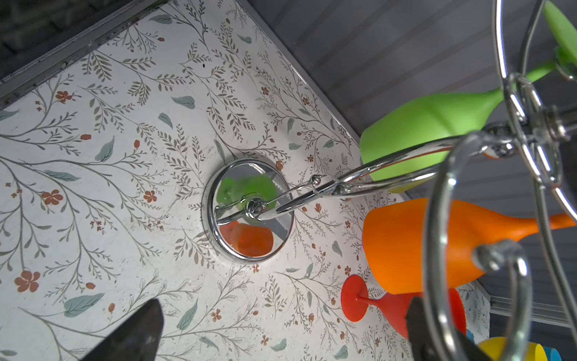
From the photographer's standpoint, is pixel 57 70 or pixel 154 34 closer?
pixel 57 70

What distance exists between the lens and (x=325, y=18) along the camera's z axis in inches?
17.10

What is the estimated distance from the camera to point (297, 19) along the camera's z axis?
46.0cm

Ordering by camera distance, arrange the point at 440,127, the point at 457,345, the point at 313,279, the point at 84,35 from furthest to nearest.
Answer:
the point at 313,279
the point at 84,35
the point at 440,127
the point at 457,345

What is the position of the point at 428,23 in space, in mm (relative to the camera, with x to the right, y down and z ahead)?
(215, -225, 374)

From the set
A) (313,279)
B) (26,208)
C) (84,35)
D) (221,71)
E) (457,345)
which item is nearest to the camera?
(457,345)

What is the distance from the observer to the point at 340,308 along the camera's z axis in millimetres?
451

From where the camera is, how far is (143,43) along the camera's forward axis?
0.331 meters

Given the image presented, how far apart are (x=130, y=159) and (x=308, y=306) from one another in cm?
33.5

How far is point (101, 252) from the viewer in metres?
0.270

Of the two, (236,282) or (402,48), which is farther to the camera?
(402,48)

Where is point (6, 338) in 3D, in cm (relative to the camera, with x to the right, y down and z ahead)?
(-25.6, 13.3, 22.2)

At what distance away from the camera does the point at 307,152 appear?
1.541 feet

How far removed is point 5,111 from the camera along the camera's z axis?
243 millimetres

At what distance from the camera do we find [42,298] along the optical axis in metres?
0.239

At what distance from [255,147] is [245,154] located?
0.022 meters

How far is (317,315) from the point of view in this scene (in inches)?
16.58

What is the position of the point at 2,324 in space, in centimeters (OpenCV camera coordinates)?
(-25.9, 12.1, 22.2)

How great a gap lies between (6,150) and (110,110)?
0.327 ft

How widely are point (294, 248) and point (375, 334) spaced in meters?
0.244

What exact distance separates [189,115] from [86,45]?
0.464 feet

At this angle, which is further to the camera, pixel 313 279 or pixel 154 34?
pixel 313 279

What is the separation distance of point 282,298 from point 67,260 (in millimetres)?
274
